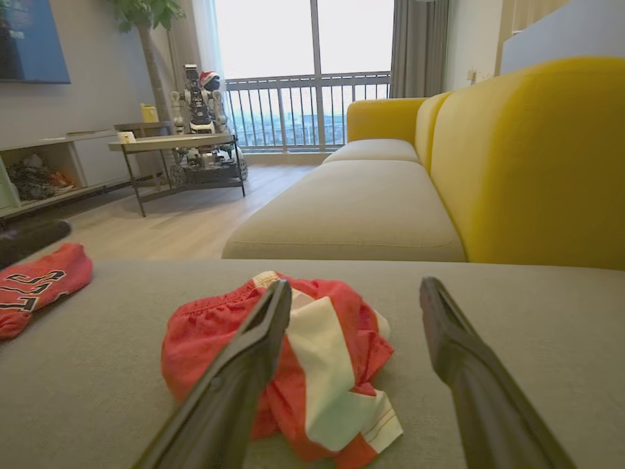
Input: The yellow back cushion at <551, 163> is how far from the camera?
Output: About 51.2 cm
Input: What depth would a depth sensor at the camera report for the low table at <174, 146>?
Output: About 218.8 cm
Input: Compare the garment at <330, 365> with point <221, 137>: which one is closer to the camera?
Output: The garment at <330, 365>
